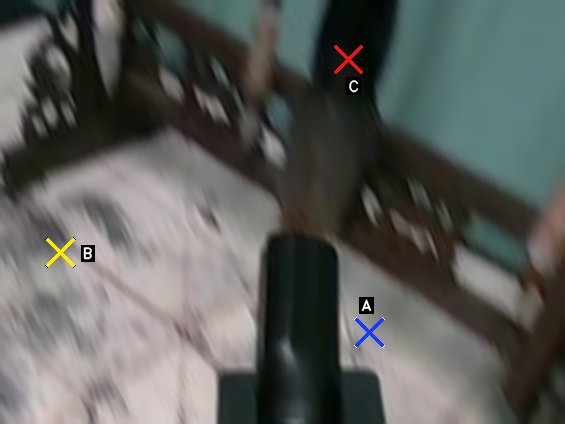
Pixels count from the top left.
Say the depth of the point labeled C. 25.6 cm
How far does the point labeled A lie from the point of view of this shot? 35.9 cm
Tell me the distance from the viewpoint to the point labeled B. 36.8 cm
